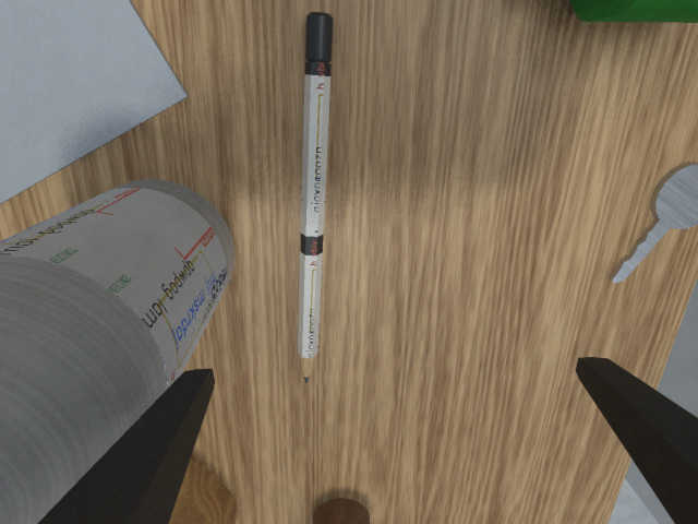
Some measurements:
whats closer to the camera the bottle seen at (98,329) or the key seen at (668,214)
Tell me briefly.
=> That would be the bottle.
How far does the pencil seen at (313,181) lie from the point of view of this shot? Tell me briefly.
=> Roughly 6.0 in from the viewpoint.
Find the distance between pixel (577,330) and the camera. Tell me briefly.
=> The depth is 7.4 in.
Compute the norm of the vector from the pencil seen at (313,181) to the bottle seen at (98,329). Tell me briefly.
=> About 3.5 in, straight-line.
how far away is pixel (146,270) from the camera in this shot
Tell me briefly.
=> Its depth is about 4.1 in.
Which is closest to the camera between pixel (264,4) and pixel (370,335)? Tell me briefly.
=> Pixel (264,4), by the look of it.
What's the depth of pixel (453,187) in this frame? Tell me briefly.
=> Looks like 6.4 in.
